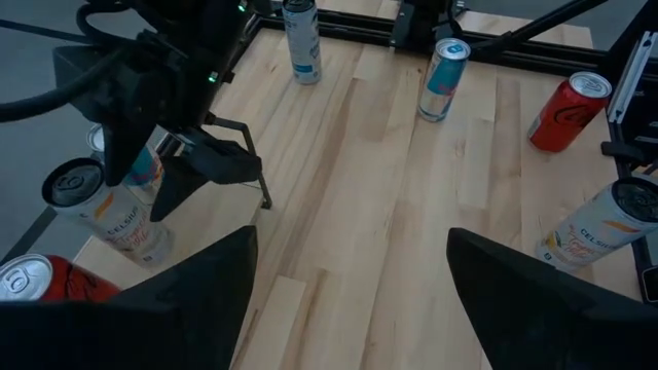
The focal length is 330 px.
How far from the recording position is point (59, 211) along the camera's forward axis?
11.86 inches

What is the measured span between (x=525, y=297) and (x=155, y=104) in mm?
245

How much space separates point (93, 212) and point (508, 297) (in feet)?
1.182

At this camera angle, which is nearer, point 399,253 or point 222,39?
point 222,39

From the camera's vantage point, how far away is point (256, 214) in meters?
0.470

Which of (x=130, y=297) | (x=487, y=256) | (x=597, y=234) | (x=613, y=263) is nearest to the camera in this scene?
(x=130, y=297)

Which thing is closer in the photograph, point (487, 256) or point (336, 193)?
point (487, 256)

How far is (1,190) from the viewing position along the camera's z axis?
154.5 cm

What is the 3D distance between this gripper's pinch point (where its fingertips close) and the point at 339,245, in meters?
0.378

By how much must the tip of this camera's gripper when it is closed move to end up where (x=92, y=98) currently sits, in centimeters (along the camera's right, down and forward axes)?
(-15.9, -7.5, 9.6)

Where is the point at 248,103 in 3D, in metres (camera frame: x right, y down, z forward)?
(-0.160, -0.163, 0.639)

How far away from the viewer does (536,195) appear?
0.520 metres

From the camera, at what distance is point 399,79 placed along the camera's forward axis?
2.194ft

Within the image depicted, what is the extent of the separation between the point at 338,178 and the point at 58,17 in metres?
2.823

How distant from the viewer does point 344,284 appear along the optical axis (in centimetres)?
45.2

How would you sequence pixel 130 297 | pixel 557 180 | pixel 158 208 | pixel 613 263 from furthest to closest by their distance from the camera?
pixel 557 180, pixel 613 263, pixel 158 208, pixel 130 297

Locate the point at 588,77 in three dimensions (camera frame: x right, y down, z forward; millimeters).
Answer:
(384, -165, 491)

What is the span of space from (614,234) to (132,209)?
1.699 feet

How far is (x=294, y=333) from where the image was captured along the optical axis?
0.419 m

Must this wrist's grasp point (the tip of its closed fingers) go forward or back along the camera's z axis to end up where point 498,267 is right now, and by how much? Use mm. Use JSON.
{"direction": "back", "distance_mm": 28}

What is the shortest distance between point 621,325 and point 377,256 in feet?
1.399

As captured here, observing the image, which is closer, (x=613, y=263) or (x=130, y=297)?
(x=130, y=297)

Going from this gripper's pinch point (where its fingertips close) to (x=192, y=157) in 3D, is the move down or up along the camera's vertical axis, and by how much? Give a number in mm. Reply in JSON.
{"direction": "up", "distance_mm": 42}

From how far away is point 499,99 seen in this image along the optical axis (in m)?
0.635

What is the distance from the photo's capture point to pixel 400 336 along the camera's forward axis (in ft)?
1.361

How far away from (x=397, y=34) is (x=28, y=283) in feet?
2.328

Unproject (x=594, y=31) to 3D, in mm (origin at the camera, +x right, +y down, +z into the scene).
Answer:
(610, -362, 761)
